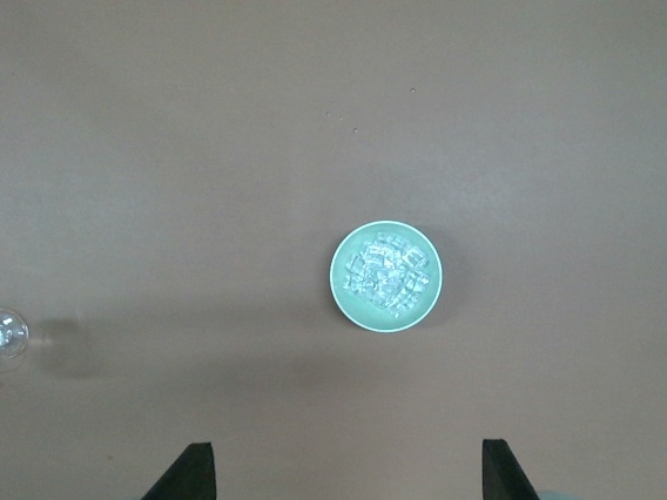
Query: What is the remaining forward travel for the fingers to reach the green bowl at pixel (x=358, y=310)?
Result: About 0.410m.
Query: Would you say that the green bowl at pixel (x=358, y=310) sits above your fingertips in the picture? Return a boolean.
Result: True.
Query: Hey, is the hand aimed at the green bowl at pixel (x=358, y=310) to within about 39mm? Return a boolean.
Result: True
